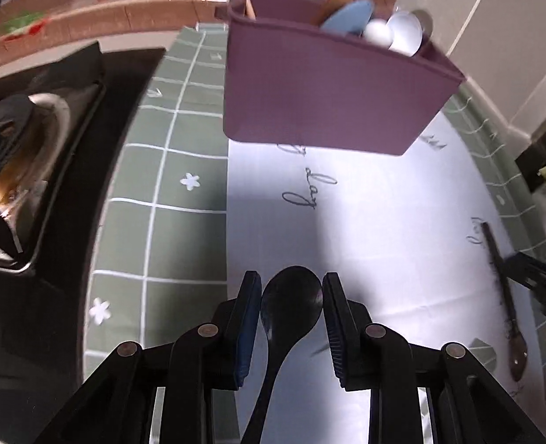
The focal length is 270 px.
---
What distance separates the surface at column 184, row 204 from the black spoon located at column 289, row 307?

It's about 97mm.

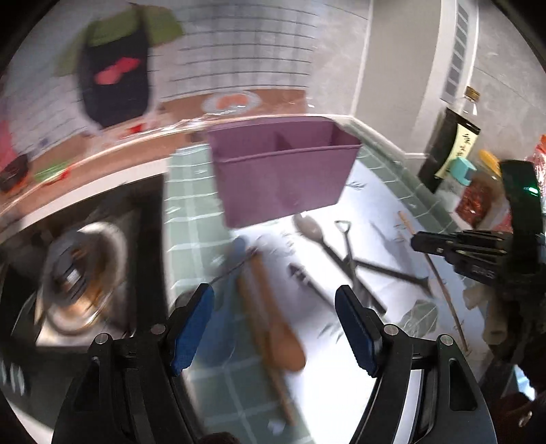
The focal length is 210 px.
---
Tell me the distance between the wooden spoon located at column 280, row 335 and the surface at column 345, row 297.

Roughly 109mm.

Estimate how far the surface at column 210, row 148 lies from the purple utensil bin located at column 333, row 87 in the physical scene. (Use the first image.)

That's roughly 103mm.

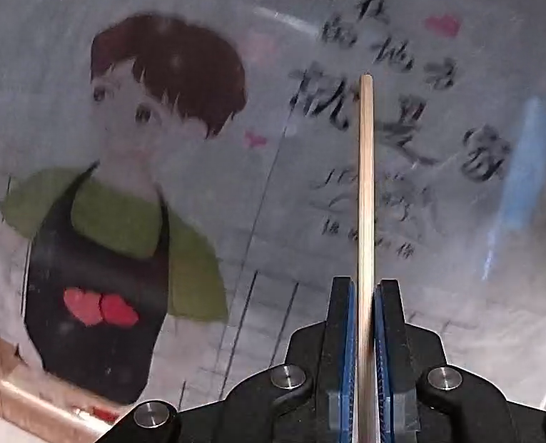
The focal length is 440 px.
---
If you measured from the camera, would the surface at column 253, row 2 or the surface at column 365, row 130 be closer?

Looks like the surface at column 365, row 130.

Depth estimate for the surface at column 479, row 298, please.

423mm, roughly.

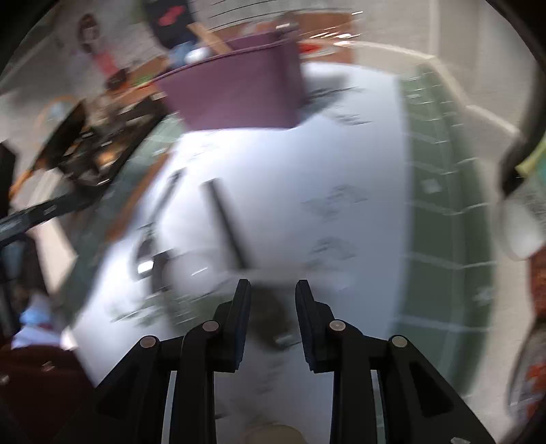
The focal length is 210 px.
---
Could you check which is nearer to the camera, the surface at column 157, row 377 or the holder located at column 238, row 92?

The surface at column 157, row 377, I think.

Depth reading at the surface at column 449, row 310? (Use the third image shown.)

Roughly 426mm.

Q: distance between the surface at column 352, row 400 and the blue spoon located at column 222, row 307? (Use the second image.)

Best guess: 162mm.

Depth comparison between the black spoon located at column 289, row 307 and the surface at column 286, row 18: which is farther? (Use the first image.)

Probably the surface at column 286, row 18.

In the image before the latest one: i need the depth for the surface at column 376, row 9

The surface at column 376, row 9 sits about 375mm away.

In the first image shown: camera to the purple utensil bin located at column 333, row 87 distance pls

Around 165mm.

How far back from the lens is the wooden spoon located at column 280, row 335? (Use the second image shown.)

Depth: 180mm.

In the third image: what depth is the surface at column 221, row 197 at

The surface at column 221, row 197 sits about 410mm away.

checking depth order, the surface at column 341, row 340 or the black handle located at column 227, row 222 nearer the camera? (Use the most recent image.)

The surface at column 341, row 340 is nearer the lens.

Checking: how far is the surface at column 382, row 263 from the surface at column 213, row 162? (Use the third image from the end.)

235mm

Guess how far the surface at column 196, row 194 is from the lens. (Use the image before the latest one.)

Depth: 410mm.

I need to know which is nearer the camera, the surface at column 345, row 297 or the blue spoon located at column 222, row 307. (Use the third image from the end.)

Should be the surface at column 345, row 297.

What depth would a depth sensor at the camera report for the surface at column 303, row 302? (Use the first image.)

123mm, roughly.

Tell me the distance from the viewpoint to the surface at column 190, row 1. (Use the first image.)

It's 268mm away.

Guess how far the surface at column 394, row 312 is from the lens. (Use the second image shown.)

201mm from the camera.

